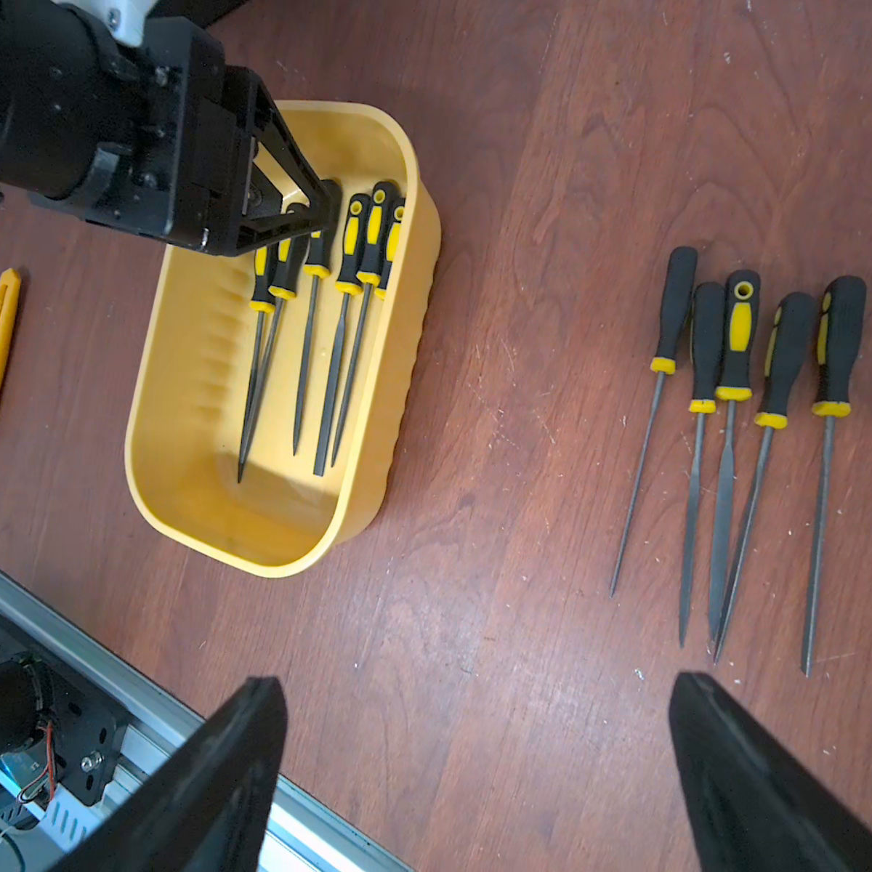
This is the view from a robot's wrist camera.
distance, fingertips to the yellow storage box located at column 274, row 562 (cm)	20
